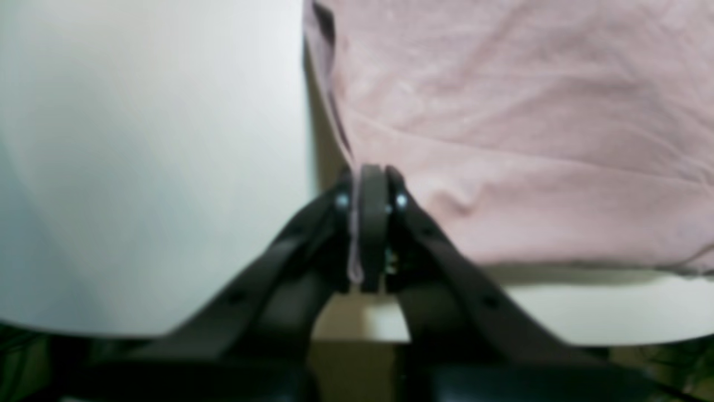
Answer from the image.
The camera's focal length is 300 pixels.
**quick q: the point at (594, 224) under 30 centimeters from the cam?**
Yes.

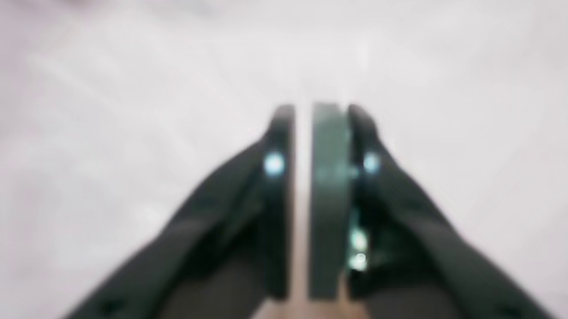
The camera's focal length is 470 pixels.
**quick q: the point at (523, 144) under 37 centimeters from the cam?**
Yes.

